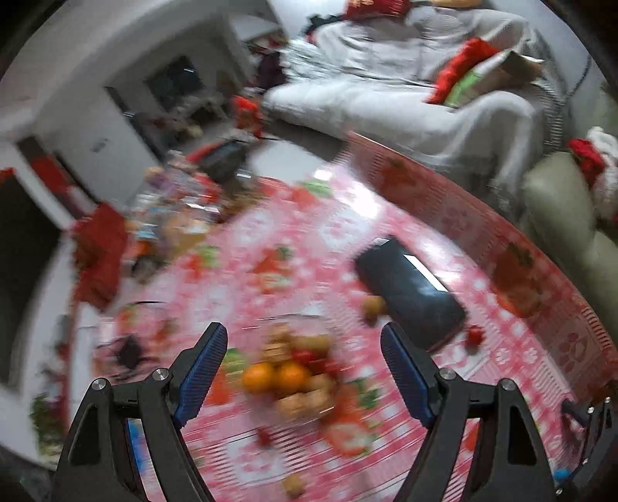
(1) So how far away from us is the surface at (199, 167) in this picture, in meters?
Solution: Maybe 0.731 m.
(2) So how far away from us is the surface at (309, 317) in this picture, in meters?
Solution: Maybe 0.239 m.
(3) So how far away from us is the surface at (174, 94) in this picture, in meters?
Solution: Maybe 3.432 m.
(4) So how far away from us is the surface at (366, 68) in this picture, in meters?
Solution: Maybe 1.209 m.
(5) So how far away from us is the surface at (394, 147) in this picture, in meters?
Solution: Maybe 0.855 m.
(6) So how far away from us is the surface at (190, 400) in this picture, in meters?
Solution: Maybe 0.066 m.
